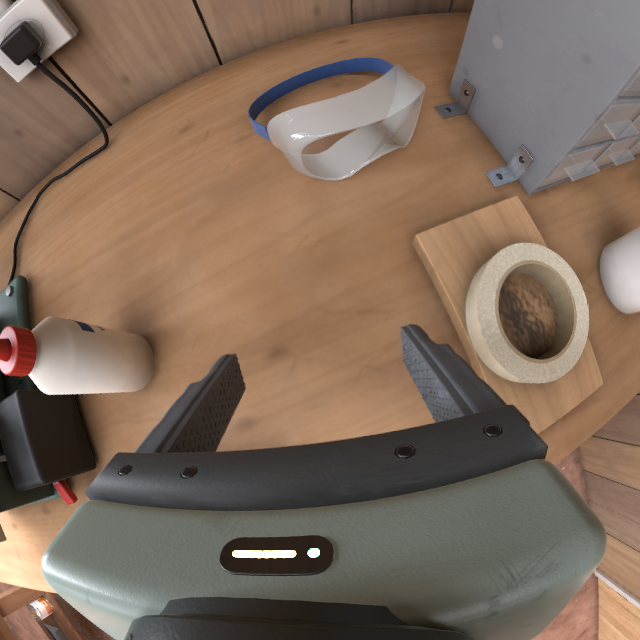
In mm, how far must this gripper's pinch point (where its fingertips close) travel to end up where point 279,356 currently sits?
88

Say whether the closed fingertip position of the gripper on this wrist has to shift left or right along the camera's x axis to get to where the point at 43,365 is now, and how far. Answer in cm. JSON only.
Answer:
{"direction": "left", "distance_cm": 17.9}

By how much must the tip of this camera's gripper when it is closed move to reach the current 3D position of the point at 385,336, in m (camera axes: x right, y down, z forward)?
(0.054, -0.009, 0.076)

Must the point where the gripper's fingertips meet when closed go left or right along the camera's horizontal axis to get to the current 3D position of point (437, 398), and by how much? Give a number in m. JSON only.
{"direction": "right", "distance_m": 0.045}

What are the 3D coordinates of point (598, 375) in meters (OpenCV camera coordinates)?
(0.259, 0.052, 0.218)

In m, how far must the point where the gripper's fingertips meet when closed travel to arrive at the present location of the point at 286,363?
0.09

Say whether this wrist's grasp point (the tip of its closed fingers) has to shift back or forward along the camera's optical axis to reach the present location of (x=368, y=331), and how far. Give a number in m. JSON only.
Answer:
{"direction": "forward", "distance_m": 0.078}

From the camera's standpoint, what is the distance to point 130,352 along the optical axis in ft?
0.78

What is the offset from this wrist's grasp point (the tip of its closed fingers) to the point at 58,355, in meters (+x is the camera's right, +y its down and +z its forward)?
(-0.171, 0.000, -0.023)

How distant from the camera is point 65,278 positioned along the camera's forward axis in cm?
30.2

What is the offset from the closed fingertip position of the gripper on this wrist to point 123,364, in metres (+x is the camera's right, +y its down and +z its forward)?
(-0.159, 0.013, 0.041)

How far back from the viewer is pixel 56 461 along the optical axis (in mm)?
207

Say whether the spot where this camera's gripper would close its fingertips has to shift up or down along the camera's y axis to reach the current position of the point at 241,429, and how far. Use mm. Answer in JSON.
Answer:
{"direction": "down", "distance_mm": 70}

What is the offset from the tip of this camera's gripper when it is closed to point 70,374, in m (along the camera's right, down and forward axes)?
(-0.166, 0.014, -0.017)

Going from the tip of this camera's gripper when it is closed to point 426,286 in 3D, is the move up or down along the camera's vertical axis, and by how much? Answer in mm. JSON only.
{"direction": "up", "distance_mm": 51}

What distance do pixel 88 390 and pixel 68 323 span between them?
5.4 cm

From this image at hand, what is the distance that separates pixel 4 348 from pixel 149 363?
143mm

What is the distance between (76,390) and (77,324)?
48 millimetres

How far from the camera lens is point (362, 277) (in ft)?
0.89

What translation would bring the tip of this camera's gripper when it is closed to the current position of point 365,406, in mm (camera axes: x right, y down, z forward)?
(37, 47, 68)
